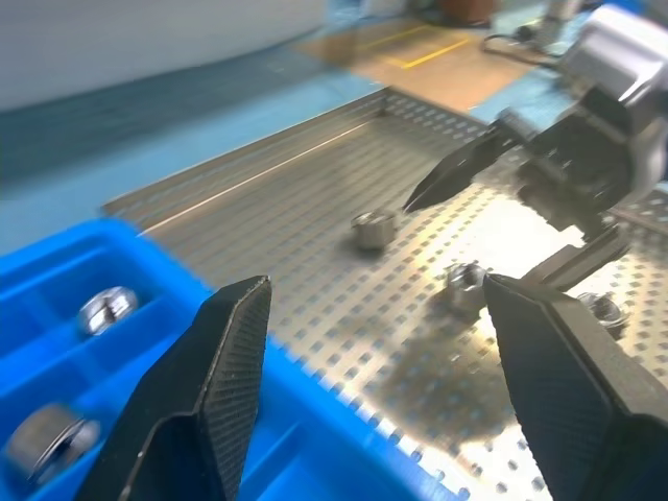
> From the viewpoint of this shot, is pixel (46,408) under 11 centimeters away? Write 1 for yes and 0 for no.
0
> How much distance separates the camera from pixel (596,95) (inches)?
7.2 inches
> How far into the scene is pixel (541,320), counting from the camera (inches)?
3.1 inches
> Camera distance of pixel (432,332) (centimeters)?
29.4 centimeters
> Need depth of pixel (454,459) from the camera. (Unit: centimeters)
22.7 centimeters
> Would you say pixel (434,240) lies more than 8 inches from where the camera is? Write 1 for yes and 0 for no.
1
